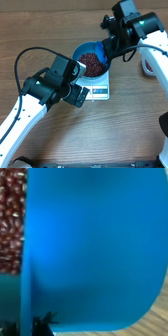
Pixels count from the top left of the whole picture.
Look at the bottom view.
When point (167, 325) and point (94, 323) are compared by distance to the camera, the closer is point (94, 323).
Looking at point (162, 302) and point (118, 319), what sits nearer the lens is point (118, 319).
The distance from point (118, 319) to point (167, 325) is 19.8 cm.
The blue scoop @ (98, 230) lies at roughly 10.2 cm from the camera.
